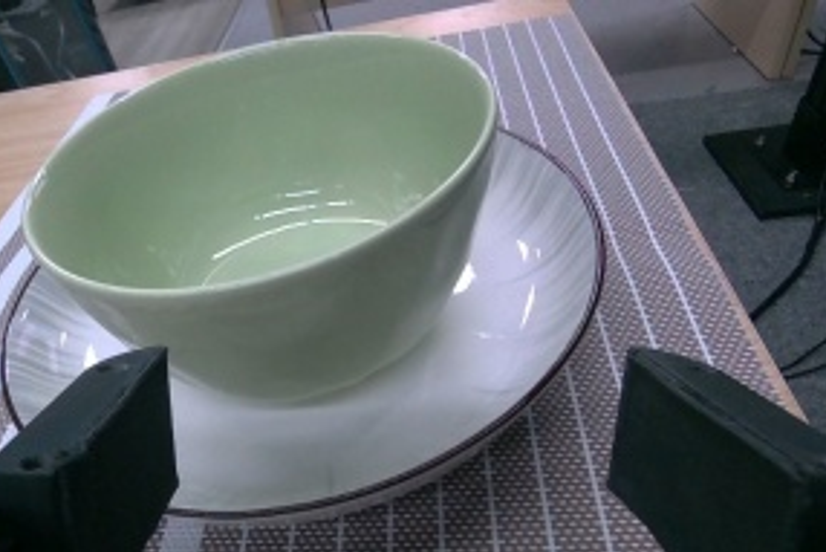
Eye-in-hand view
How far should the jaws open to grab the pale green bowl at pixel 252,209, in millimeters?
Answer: Looks like 111 millimeters.
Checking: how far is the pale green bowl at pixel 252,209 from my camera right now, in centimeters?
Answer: Somewhere near 22.0 centimeters.
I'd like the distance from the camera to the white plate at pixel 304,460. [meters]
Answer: Looks like 0.167 meters.
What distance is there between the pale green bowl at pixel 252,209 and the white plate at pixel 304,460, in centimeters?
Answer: About 9.7 centimeters apart.
